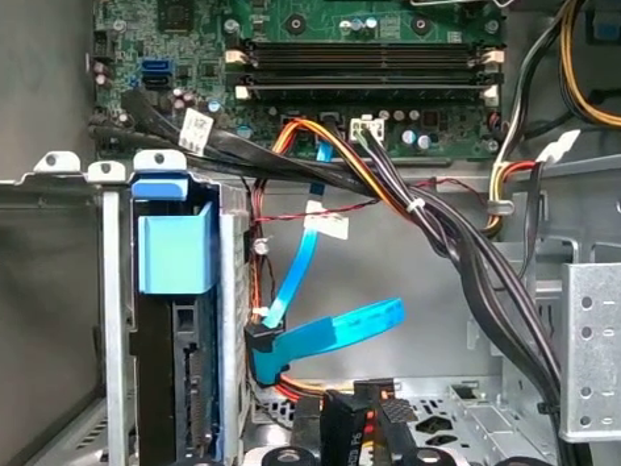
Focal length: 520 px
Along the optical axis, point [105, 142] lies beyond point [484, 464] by 6 centimetres.
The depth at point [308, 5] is 31 centimetres.
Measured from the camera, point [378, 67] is 30 centimetres away.
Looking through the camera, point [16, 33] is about 23 centimetres away.
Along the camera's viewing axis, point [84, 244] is 30 centimetres out.
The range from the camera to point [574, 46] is 32 centimetres.
